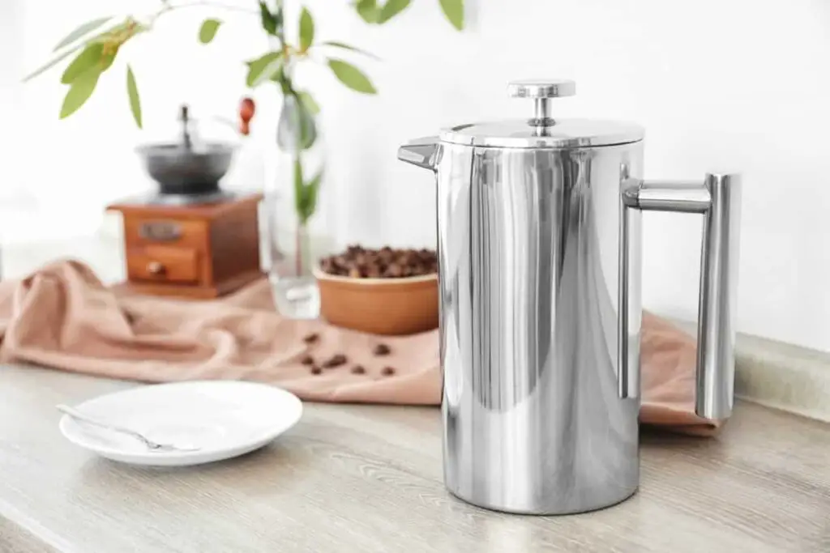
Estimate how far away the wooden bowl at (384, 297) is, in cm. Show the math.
Endpoints: (319, 300), (438, 306)
Actual size ~ 8.3 cm
Size in pixels = sqrt((438 - 319)**2 + (306 - 300)**2) = 119 px
Focal length ~ 1870 px
Distance from the camera = focal length * actual size / size in pixels = 1870 * 8.3 / 119 = 130.4 cm
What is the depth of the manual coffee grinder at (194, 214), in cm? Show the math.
Endpoints: (184, 103), (184, 298)
Actual size ~ 15.4 cm
Size in pixels = 298 - 103 = 195 px
Distance from the camera = focal length * actual size / size in pixels = 1870 * 15.4 / 195 = 147.7 cm
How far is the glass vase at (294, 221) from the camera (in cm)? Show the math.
Endpoints: (290, 97), (292, 319)
Actual size ~ 16.8 cm
Size in pixels = sqrt((292 - 290)**2 + (319 - 97)**2) = 222 px
Distance from the camera = focal length * actual size / size in pixels = 1870 * 16.8 / 222 = 141.5 cm
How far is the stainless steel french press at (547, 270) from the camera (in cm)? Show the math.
Endpoints: (569, 82), (569, 513)
Actual size ~ 22.2 cm
Size in pixels = 513 - 82 = 431 px
Distance from the camera = focal length * actual size / size in pixels = 1870 * 22.2 / 431 = 96.3 cm
